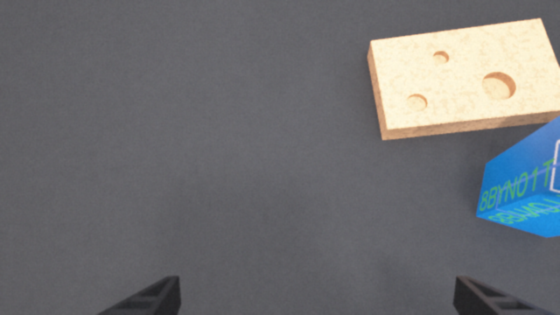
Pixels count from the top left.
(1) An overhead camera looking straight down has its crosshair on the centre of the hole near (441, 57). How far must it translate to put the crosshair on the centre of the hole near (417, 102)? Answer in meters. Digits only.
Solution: 0.034
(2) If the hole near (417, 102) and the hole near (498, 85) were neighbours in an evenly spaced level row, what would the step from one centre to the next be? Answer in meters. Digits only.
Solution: 0.047
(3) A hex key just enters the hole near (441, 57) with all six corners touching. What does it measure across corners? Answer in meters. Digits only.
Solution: 0.010
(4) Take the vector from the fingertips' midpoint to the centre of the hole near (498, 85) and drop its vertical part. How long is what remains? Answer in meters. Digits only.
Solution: 0.152
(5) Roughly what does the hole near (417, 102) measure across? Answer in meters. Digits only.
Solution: 0.012
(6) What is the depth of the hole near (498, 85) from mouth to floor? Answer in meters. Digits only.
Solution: 0.007
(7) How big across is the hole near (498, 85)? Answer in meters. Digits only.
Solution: 0.019
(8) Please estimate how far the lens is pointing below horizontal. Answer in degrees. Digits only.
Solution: 71
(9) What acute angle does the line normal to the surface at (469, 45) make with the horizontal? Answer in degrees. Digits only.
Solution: 90
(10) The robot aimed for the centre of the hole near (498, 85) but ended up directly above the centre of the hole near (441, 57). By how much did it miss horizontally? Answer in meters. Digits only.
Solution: 0.036
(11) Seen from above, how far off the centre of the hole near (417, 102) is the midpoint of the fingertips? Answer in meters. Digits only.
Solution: 0.116
